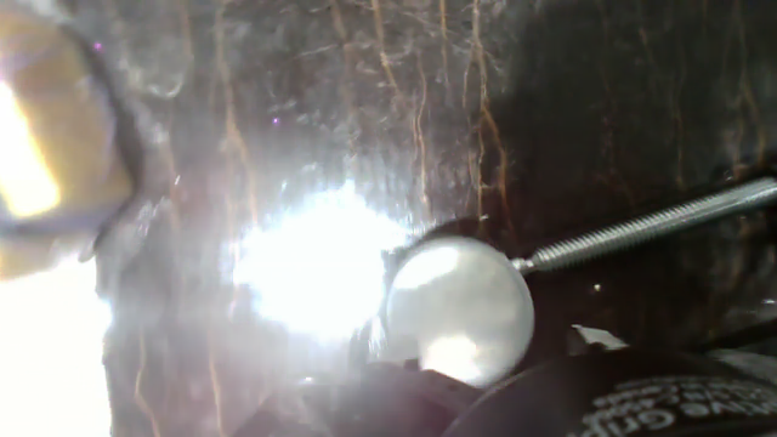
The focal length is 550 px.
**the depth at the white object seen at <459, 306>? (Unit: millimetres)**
About 250 mm

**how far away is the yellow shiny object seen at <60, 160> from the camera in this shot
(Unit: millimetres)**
About 260 mm

